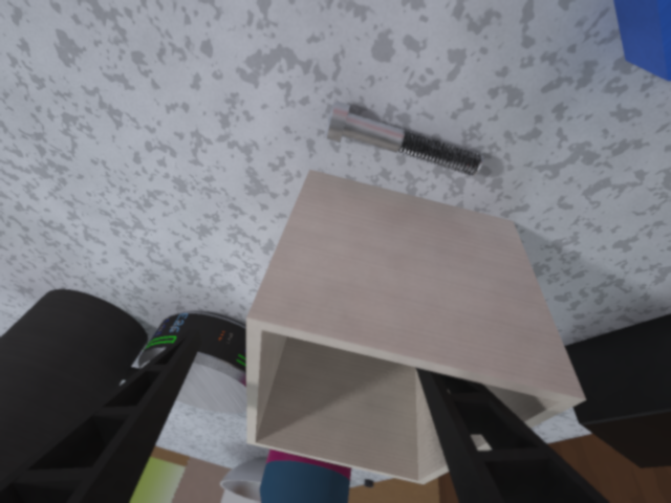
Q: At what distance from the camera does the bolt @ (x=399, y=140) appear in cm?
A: 10.6cm.
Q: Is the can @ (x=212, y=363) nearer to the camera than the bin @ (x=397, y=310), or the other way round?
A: The bin.
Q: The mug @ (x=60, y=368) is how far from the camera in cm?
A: 19.0cm.
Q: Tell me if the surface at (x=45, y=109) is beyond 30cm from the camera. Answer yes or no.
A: No.
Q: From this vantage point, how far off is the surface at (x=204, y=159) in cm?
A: 13.4cm.
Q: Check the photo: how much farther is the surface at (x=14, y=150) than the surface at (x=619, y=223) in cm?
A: 2.1cm.
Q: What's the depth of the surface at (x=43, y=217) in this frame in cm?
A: 17.4cm.
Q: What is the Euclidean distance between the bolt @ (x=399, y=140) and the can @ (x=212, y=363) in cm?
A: 16.1cm.
